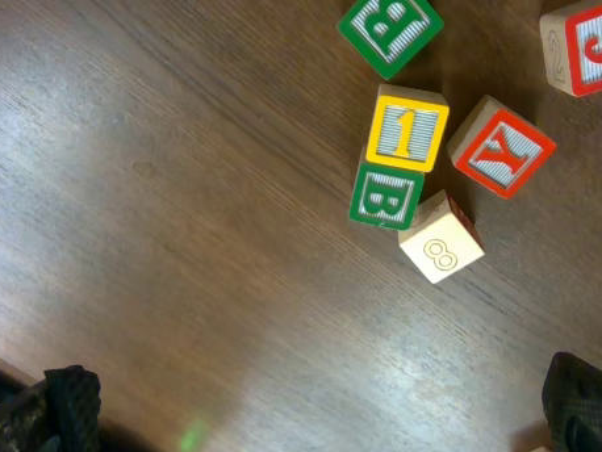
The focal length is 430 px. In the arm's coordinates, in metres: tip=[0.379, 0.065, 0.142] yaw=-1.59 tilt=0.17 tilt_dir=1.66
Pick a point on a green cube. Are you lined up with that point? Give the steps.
Green cube: pixel (388, 185)
Where the gripper would land: (349, 192)
Gap right in the image ≈ 0.018 m
Gap up in the image ≈ 0.005 m
Image right, in the arm's axes = (cos(yaw), sin(yaw)) = (cos(-1.59), sin(-1.59)) = (-0.019, -1.000)
Image up, in the arm's axes = (-sin(yaw), cos(yaw)) = (1.000, -0.019)
Move = gap right × image right + gap up × image up = 0.018 × (-0.019, -1.000) + 0.005 × (1.000, -0.019) = (0.005, -0.018) m
New position = tip + move = (0.379, 0.065) + (0.005, -0.018) = (0.384, 0.047) m
Distance to move = √(0.005² + (-0.018)²) = 0.019 m
Lined up (within 0.02 m)? 0.019 < 0.02, so yes
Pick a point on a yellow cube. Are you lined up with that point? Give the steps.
Yellow cube: pixel (410, 111)
Where the gripper would land: (349, 192)
Gap right in the image ≈ 0.024 m
Gap up in the image ≈ 0.039 m
Image right, in the arm's axes = (cos(yaw), sin(yaw)) = (cos(-1.59), sin(-1.59)) = (-0.019, -1.000)
Image up, in the arm's axes = (-sin(yaw), cos(yaw)) = (1.000, -0.019)
Move = gap right × image right + gap up × image up = 0.024 × (-0.019, -1.000) + 0.039 × (1.000, -0.019) = (0.039, -0.025) m
New position = tip + move = (0.379, 0.065) + (0.039, -0.025) = (0.418, 0.040) m
Distance to move = √(0.039² + (-0.025)²) = 0.046 m
Lined up (within 0.02 m)? 0.046 ≥ 0.02, so no
